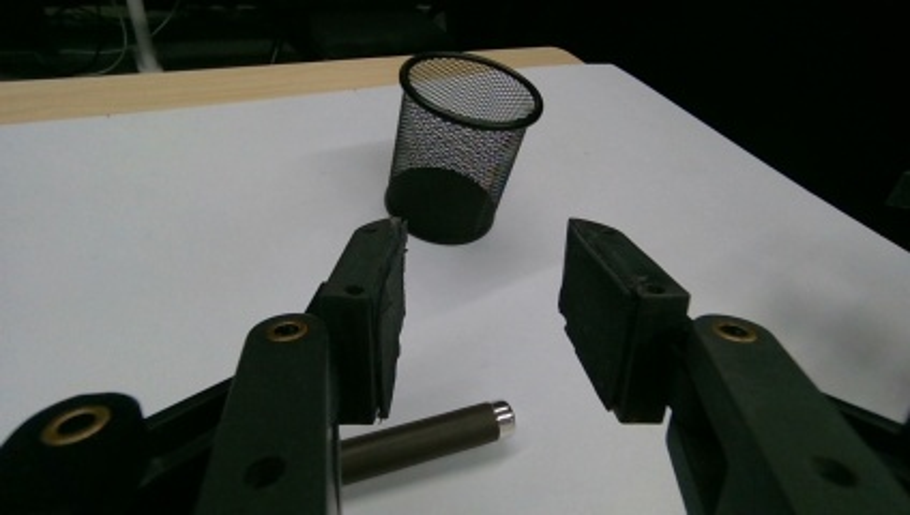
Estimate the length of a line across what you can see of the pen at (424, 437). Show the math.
Real size ≈ 1.7 cm
Edge pixels: (420, 421), (430, 458)
Size in pixels = √((430 − 420)² + (458 − 421)²) = 38 px
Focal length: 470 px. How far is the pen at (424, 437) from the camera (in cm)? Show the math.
Distance from the camera = focal length × real size / size in pixels = 470 × 1.7 / 38 = 21.0 cm
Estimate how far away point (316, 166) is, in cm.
35.5
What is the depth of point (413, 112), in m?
0.27
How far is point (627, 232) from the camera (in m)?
0.38
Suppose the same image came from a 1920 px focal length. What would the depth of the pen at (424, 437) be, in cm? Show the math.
Distance from the camera = focal length × real size / size in pixels = 1920 × 1.7 / 38 = 85.9 cm
